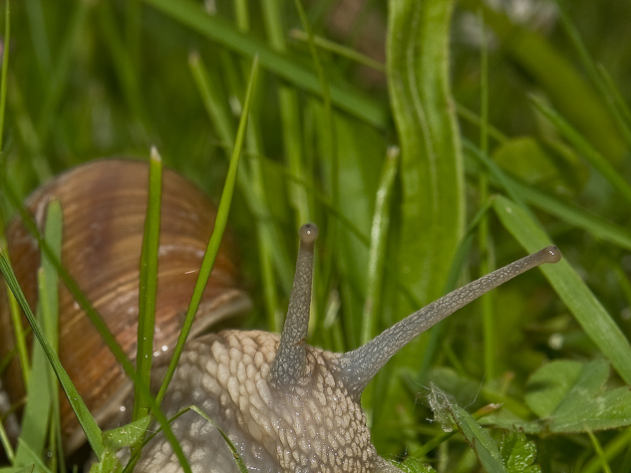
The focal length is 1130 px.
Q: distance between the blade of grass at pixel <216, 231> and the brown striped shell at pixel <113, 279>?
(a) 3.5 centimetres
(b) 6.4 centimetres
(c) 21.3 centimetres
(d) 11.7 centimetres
(a)
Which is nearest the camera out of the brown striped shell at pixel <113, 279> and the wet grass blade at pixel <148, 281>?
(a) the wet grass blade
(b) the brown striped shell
(a)
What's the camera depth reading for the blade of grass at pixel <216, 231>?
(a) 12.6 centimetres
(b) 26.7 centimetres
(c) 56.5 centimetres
(a)
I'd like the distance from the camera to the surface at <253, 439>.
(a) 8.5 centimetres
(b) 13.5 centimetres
(b)
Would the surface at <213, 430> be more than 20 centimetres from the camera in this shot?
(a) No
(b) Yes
(a)
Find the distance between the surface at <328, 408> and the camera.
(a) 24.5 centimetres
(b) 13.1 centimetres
(b)
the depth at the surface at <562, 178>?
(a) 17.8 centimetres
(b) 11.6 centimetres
(a)
